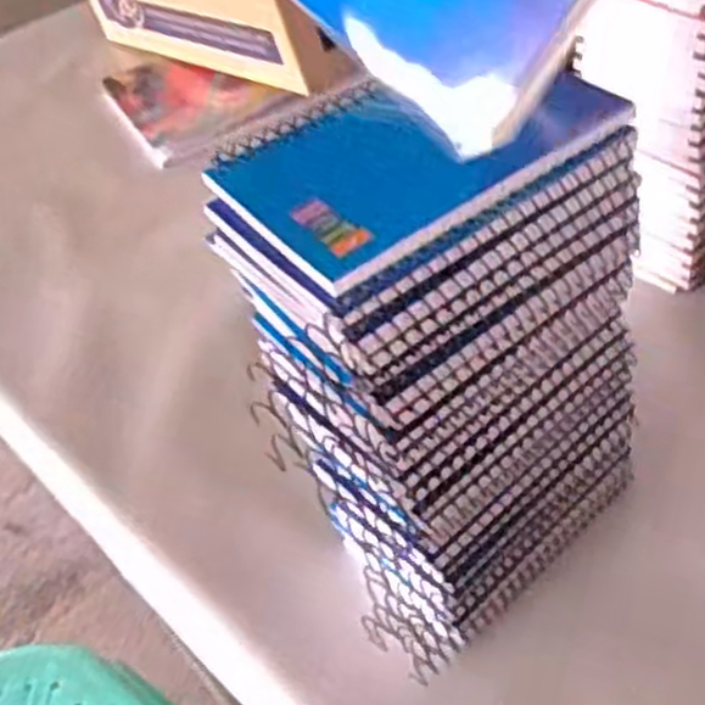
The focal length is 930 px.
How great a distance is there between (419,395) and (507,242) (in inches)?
2.43

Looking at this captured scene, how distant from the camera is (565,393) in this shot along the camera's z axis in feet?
1.289

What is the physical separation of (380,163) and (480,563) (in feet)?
0.620

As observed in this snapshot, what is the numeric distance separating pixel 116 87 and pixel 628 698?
651 mm

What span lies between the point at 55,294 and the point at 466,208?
422 mm

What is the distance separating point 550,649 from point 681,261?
254 mm

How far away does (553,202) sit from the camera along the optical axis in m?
0.313

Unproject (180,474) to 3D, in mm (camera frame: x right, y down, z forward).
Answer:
(-86, 65, 532)

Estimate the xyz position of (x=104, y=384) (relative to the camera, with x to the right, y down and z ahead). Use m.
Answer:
(-0.141, 0.018, 0.602)

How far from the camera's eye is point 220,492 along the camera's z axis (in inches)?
20.18

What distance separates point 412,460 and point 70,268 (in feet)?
1.339

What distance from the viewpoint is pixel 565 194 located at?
31.4 cm

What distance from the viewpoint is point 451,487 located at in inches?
14.62

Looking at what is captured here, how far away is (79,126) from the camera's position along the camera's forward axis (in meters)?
0.809

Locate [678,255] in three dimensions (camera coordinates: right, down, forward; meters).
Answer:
(0.201, -0.060, 0.544)

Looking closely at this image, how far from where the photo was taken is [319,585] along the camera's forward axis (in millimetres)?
469

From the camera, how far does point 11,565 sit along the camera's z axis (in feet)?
5.031

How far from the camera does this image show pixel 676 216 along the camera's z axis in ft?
1.739
